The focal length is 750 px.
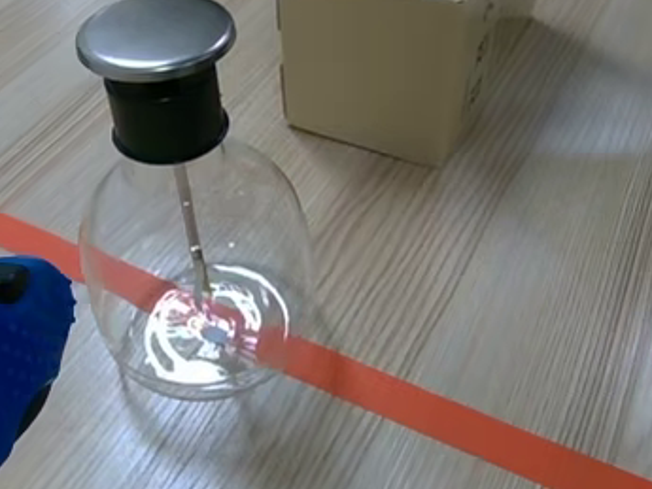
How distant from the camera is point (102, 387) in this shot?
320 mm

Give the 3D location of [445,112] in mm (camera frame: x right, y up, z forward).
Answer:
(62, 69, 389)

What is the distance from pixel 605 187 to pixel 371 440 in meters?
0.196

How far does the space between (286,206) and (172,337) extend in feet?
0.220

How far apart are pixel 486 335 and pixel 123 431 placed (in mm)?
164

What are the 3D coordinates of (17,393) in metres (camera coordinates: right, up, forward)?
(-0.041, -0.020, 0.098)

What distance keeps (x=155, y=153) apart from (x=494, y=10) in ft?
0.768

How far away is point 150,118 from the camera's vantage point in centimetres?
23.8

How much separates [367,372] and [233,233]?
9.5 centimetres

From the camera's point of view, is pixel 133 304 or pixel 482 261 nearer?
pixel 133 304

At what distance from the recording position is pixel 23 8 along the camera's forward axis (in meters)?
0.533

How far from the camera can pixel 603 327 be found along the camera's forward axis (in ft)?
1.108

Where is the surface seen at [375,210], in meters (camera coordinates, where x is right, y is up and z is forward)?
(0.026, 0.018, 0.393)

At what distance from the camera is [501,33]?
1.440ft

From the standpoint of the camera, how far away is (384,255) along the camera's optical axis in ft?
1.222

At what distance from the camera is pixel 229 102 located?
45.5cm

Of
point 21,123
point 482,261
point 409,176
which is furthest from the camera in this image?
point 21,123

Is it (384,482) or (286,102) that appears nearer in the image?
(384,482)

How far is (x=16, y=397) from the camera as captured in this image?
0.098 m

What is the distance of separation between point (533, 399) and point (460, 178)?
0.139 m

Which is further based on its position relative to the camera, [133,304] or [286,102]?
[286,102]

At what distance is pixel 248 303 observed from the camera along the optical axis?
29.1 centimetres

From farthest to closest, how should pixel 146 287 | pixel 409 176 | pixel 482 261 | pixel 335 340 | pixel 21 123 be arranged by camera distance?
pixel 21 123 → pixel 409 176 → pixel 482 261 → pixel 335 340 → pixel 146 287
